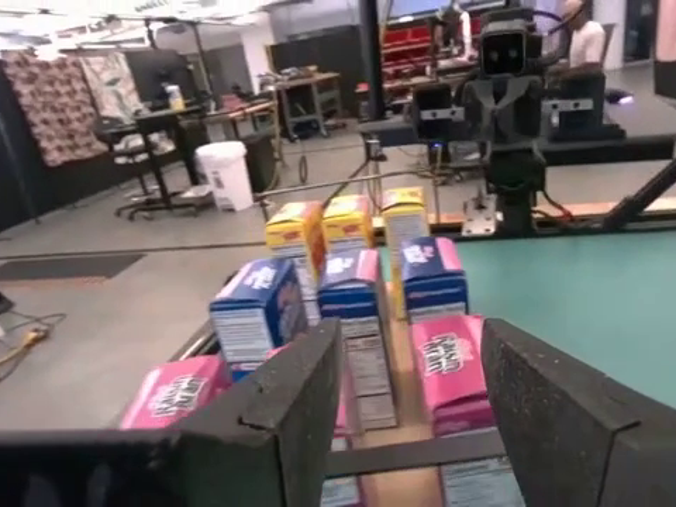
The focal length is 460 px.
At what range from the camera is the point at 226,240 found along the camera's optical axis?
3744 millimetres

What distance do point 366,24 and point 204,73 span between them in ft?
13.806

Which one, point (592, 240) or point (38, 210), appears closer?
point (592, 240)

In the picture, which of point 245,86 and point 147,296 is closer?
point 147,296

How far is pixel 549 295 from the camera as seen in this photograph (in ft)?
1.779

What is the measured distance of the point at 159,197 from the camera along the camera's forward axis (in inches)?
192.27

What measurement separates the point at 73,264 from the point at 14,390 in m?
1.752

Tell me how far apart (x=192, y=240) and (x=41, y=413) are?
2003 mm

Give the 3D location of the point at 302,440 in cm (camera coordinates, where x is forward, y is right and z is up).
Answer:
(7.1, -0.5, -2.9)

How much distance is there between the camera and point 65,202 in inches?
206.65

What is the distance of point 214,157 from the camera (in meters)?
4.260

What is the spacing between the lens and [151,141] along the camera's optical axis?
4.363 m

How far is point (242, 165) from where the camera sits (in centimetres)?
439.8

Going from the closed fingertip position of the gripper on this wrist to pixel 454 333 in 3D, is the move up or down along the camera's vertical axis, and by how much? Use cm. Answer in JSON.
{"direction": "down", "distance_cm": 2.0}

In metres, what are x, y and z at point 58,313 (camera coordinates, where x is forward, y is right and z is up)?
(3.016, -1.771, -0.382)

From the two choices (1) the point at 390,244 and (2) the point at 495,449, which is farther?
(1) the point at 390,244

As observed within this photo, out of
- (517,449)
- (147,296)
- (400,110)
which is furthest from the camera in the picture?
(147,296)

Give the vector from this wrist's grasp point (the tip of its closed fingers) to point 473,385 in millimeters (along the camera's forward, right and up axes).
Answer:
(81, 40, -36)

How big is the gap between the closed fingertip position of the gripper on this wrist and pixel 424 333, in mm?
131

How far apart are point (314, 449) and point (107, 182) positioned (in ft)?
20.491

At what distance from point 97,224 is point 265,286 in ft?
16.577

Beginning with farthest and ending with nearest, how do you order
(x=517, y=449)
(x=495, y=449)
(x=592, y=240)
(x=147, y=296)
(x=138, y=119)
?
(x=138, y=119) → (x=147, y=296) → (x=592, y=240) → (x=495, y=449) → (x=517, y=449)

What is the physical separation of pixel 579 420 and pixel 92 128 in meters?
6.054

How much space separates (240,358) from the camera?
33.0 cm

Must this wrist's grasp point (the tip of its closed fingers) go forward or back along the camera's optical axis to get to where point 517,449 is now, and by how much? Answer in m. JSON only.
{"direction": "back", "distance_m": 0.024}

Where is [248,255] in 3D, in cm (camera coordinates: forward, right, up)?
(333.8, -63.5, -1.6)

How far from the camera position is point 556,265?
1.986 ft
